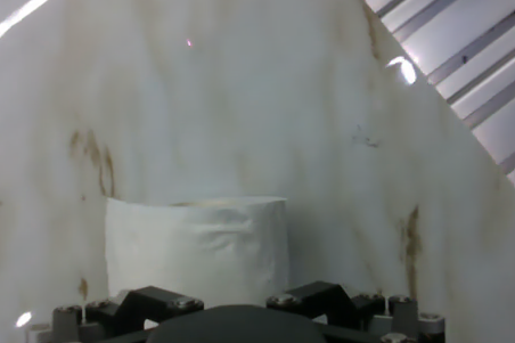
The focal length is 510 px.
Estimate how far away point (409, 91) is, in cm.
36.8
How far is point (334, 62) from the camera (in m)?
0.371
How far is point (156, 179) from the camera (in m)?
0.373
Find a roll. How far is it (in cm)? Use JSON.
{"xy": [201, 248], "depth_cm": 26.7}
